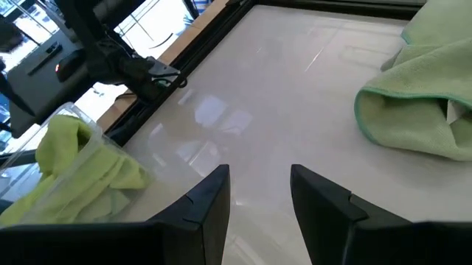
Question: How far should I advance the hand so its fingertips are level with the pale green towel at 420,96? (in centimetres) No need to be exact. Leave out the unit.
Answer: 18

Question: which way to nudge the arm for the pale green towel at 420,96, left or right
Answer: right

